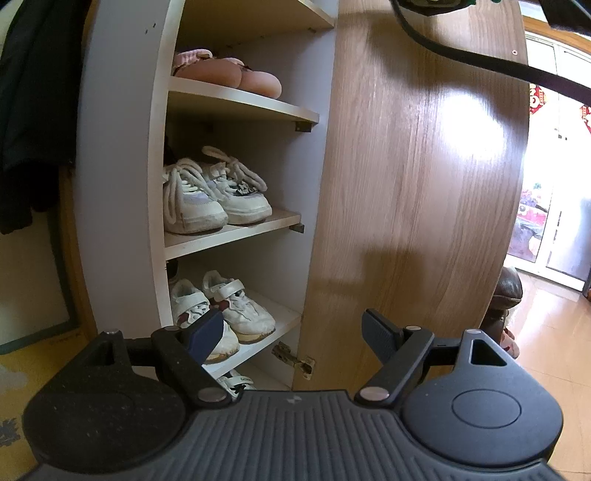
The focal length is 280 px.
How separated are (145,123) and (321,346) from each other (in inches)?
18.27

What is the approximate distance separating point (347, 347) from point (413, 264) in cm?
19.9

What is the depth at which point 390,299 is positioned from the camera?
40.4 centimetres

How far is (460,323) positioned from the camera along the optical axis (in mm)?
348

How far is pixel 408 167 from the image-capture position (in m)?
0.34

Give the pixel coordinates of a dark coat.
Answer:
[33,111]

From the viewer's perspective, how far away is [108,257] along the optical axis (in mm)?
331

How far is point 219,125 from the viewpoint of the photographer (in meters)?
0.52

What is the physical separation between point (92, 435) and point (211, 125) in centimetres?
60.2

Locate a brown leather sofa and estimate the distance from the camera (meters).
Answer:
[508, 296], 0.321 meters

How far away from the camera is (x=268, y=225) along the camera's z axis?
0.40 metres

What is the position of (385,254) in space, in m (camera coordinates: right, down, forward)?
(0.138, 0.012, 0.393)

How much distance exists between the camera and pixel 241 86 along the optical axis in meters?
0.28

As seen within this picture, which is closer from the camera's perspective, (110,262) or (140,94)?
(140,94)

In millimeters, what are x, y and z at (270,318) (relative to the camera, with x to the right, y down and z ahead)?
(-35, 116, 433)

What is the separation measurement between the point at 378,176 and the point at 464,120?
0.499 feet

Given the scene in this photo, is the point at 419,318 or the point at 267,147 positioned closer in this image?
the point at 419,318

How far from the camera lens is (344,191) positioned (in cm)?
40.6

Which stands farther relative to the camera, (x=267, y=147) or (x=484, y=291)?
(x=267, y=147)

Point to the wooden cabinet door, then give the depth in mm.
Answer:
[417, 185], 343 mm
